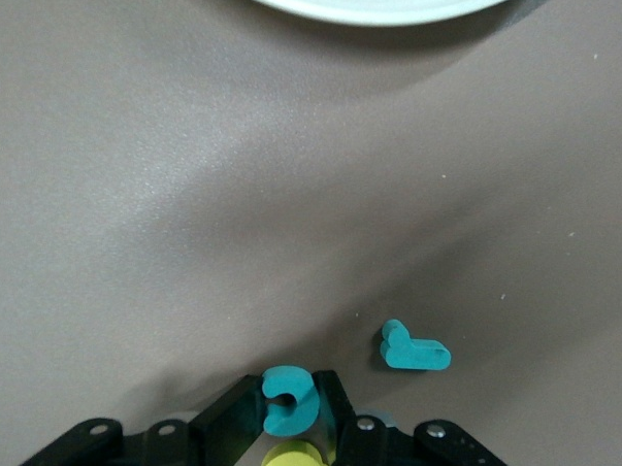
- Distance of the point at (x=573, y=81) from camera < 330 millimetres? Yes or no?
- Yes.
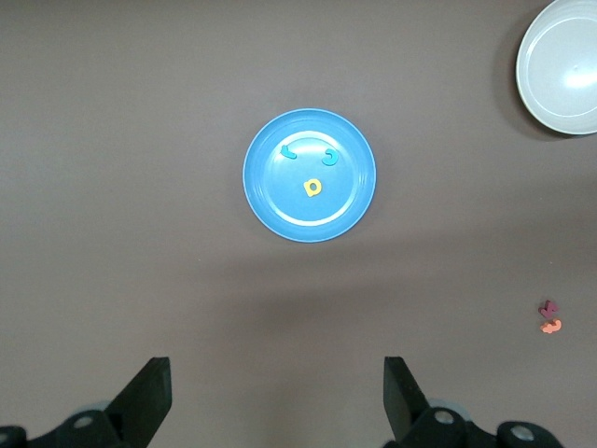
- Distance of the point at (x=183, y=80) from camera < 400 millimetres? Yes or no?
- No.
